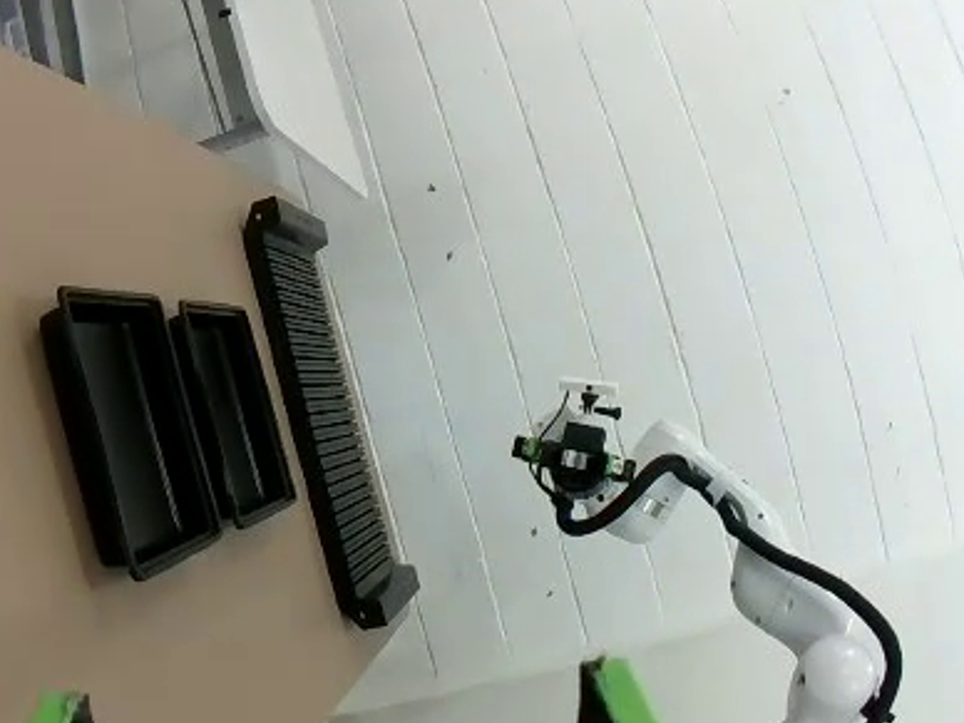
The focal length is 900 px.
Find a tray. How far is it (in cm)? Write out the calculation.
Position in the image: (259, 478)
Edges: (204, 303), (261, 517)
Apparent size = √((261 - 204)² + (517 - 303)²) = 221 px
Physical size ≈ 19.1 cm
Depth = focal length × physical size / apparent size = 900 × 19.1 / 221 = 77.8 cm
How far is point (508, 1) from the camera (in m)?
2.118
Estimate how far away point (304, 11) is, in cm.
163.0
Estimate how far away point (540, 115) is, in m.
2.100
